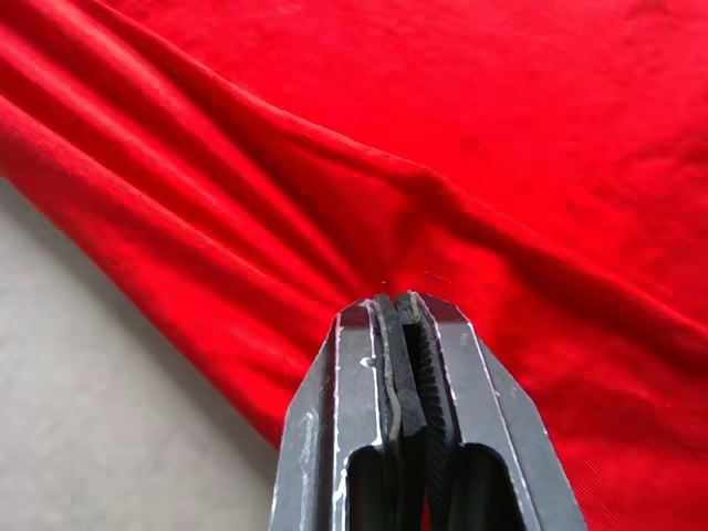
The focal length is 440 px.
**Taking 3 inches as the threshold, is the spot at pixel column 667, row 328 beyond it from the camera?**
Yes.

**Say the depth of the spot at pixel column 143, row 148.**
Roughly 12.8 centimetres.

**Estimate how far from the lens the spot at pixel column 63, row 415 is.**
Roughly 10.5 centimetres.

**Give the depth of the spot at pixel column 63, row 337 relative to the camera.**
Roughly 11.2 centimetres.

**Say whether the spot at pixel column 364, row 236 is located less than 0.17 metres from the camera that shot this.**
Yes.

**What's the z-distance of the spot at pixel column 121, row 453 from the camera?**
Roughly 10.2 centimetres.

